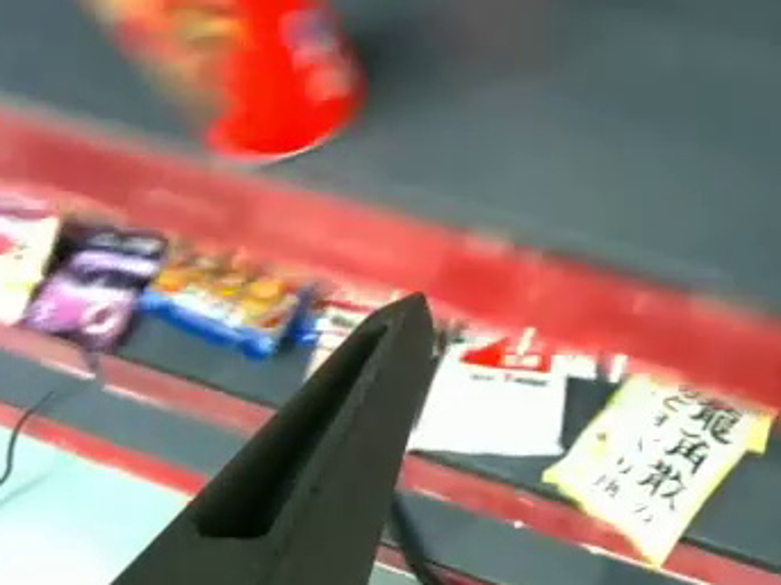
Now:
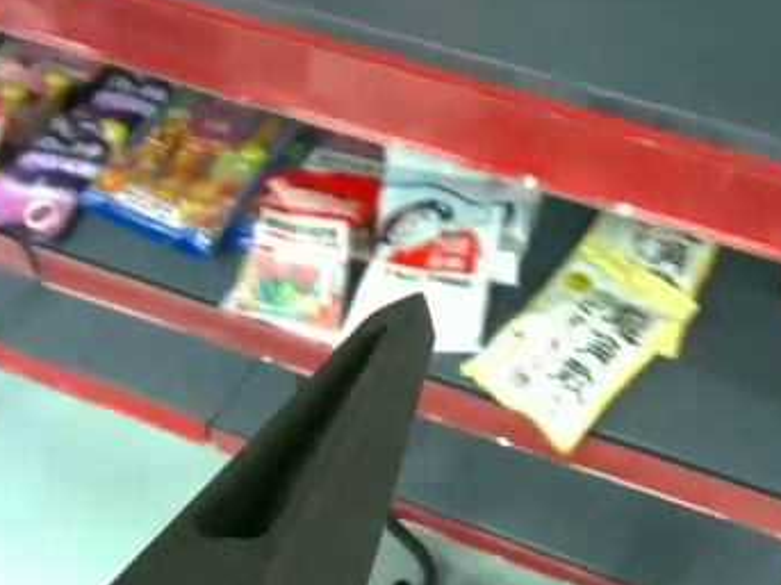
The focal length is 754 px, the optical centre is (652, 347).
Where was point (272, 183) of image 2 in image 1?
[335, 279]
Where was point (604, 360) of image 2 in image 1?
[694, 462]
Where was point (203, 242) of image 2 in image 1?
[266, 343]
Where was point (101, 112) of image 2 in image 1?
hidden
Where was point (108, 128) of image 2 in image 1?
hidden
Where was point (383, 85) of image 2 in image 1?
[526, 284]
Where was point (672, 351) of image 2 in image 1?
[763, 447]
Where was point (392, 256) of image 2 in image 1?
[465, 354]
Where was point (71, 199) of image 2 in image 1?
[130, 300]
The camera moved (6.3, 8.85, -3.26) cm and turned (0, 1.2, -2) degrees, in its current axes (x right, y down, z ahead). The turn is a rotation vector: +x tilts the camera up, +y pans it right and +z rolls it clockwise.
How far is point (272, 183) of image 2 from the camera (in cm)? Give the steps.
Match in image 1: (335, 279)
Lens distortion: small
With the camera's turn undone = (335, 279) rotated by (0, -1.2, 2) degrees = (319, 267)
Parallax in y = 267 − 183 = 84 px
Pixels from centre = 267 − 347 = -80 px
Depth = (focal length × move down − pixels from centre × move ahead) ÷ parallax = (754 × 8.85 − (-80) × (-3.26)) ÷ 84 = (6672.9 − 260.8) ÷ 84 = 6412.1 ÷ 84 = 76.3 cm
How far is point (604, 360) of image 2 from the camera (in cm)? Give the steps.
Match in image 1: (694, 462)
Lens distortion: small
With the camera's turn undone = (694, 462) rotated by (0, -1.2, 2) degrees = (674, 463)
Parallax in y = 463 − 360 = 103 px
Pixels from centre = 463 − 347 = 116 px
Depth = (focal length × move down − pixels from centre × move ahead) ÷ parallax = (754 × 8.85 − 116 × (-3.26)) ÷ 103 = (6672.9 − (-378.16)) ÷ 103 = 7051.06 ÷ 103 = 68.5 cm
